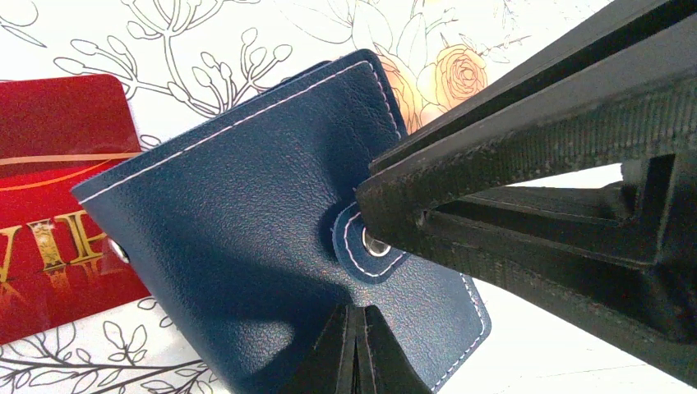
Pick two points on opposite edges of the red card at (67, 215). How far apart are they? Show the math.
True span ≈ 5.5 cm
Edge pixels: (60, 78), (74, 320)
Apparent span = √((74 - 60)² + (320 - 78)²) = 242 px
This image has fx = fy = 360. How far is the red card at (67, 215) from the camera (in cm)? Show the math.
Depth = focal length × true span / apparent span = 360 × 5.5 / 242 = 8.2 cm
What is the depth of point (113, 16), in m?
0.082
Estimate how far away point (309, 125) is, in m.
0.086
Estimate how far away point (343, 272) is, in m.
0.093
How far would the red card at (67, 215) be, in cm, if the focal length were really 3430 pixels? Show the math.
Depth = focal length × true span / apparent span = 3430 × 5.5 / 242 = 78.0 cm
